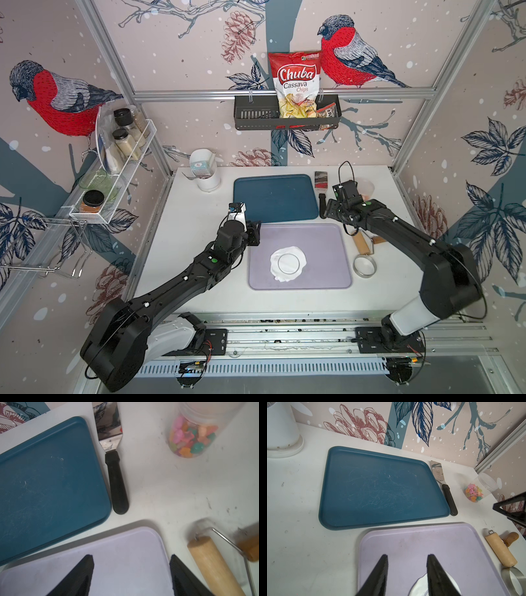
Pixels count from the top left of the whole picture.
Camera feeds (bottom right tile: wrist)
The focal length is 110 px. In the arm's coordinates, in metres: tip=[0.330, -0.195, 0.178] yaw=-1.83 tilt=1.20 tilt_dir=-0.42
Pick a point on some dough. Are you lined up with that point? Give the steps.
Dough: pixel (418, 587)
Spot straight below the gripper: (375, 578)
Gap right in the image ≈ 0.090 m
Gap up in the image ≈ -0.011 m
Image right, in the arm's axes = (cos(yaw), sin(yaw)) = (cos(-1.83), sin(-1.83)) = (-0.256, -0.967)
Image up, in the arm's axes = (-sin(yaw), cos(yaw)) = (0.967, -0.256)
Move = gap right × image right + gap up × image up = 0.090 × (-0.256, -0.967) + (-0.011) × (0.967, -0.256) = (-0.034, -0.084) m
Target = tip + move = (0.330, -0.195) + (-0.034, -0.084) = (0.296, -0.279) m
Length of the move = √((-0.034)² + (-0.084)²) = 0.091 m
Lined up (within 0.02 m)? 0.091 ≥ 0.02, so no
